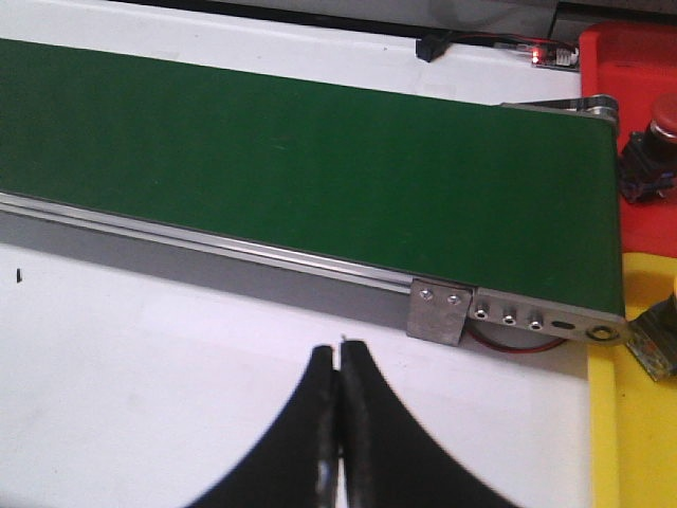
Q: From where the camera stands, is the spot at x=541, y=234 or the spot at x=95, y=307 closer? Answer in a sentence.
A: In this photo, of the spot at x=541, y=234 and the spot at x=95, y=307, the one closer to the camera is the spot at x=541, y=234.
Q: Now determine: the spot at x=588, y=182 or the spot at x=514, y=25, which is farther from the camera? Answer in a sentence.
A: Between the spot at x=588, y=182 and the spot at x=514, y=25, the more distant from the lens is the spot at x=514, y=25.
Q: I'd like to know which is nearer the camera: the spot at x=322, y=54 or the spot at x=628, y=436. Answer in a sentence.
A: Looking at the spot at x=322, y=54 and the spot at x=628, y=436, what sits nearer the lens is the spot at x=628, y=436.
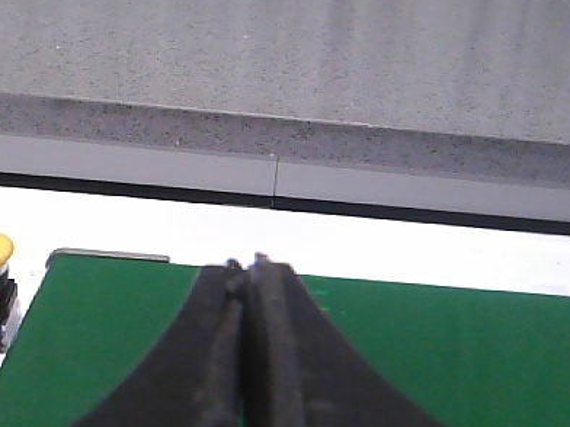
Q: From where the camera stands, is the spot at x=35, y=353 or the spot at x=172, y=387 closer? Answer in a sentence.
A: In this photo, of the spot at x=35, y=353 and the spot at x=172, y=387, the one closer to the camera is the spot at x=172, y=387.
Q: Now determine: the spot at x=284, y=417 or the spot at x=37, y=263, which is farther from the camera? Answer in a sentence.
A: Between the spot at x=284, y=417 and the spot at x=37, y=263, the more distant from the lens is the spot at x=37, y=263.
Q: I'd like to know which is nearer the camera: the spot at x=111, y=365 or the spot at x=354, y=270. Answer in a sentence.
A: Looking at the spot at x=111, y=365 and the spot at x=354, y=270, what sits nearer the lens is the spot at x=111, y=365.
